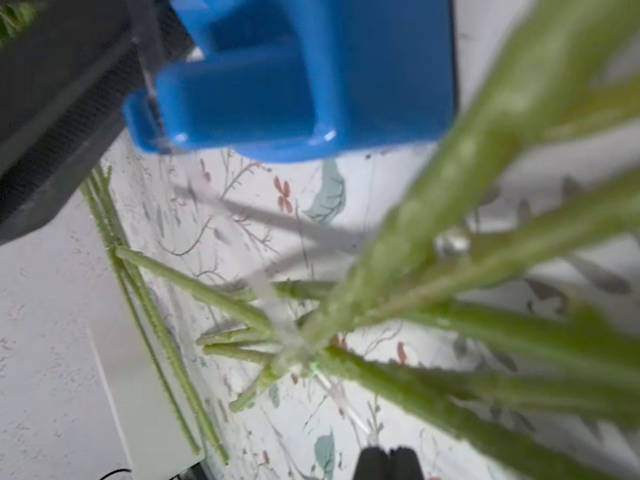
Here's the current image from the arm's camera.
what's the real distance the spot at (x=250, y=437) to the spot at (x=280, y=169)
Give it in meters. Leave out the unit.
0.194
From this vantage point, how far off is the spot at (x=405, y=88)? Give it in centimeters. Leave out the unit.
6.9
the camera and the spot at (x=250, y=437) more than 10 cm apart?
Yes
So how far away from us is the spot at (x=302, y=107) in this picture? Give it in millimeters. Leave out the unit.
67
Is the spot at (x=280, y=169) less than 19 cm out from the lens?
Yes
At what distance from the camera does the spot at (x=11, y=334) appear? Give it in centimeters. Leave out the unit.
65.3
